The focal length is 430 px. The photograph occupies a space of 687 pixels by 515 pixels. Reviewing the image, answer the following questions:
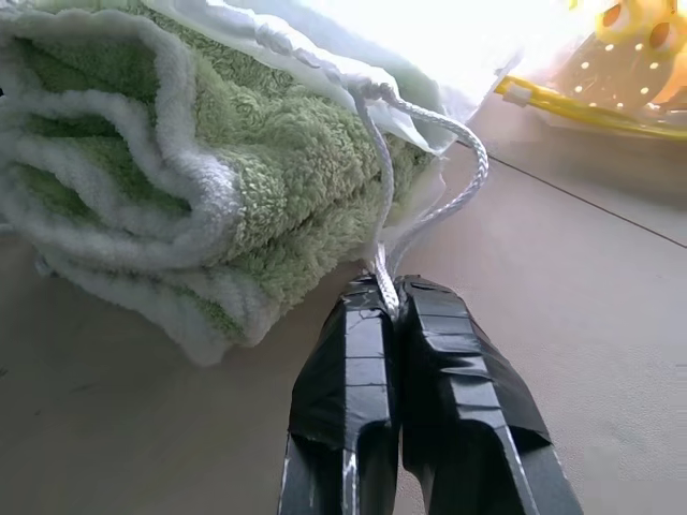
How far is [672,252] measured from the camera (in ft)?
0.619

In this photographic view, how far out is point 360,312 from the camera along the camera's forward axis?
6.3 centimetres

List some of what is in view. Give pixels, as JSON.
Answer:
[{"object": "towel", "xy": [162, 204]}]
